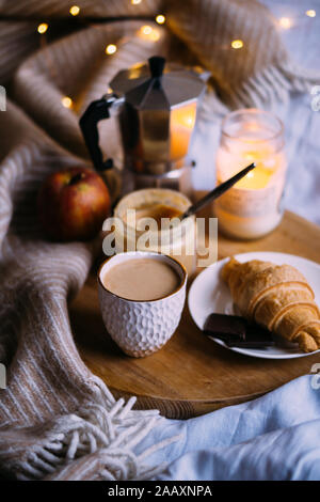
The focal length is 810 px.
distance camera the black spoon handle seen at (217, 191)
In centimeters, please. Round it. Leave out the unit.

72

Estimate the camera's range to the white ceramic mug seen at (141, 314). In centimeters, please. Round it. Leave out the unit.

63

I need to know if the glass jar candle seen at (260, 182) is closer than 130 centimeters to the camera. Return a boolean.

true

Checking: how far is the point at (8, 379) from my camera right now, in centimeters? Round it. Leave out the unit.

64

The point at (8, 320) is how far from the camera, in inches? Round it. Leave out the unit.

28

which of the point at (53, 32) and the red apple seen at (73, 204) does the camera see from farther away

point at (53, 32)

